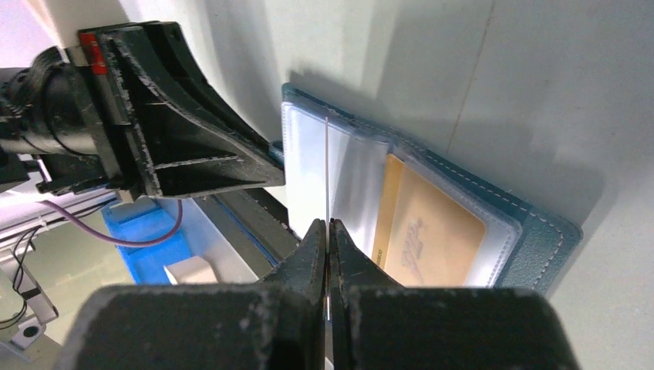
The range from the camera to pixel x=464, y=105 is 11.7 cm.
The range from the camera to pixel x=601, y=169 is 9.3 cm.
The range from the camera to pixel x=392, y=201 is 15.0 cm.
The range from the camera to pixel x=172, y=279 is 55.6 cm.
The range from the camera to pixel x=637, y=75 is 8.0 cm.
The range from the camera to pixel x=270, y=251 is 32.0 cm.
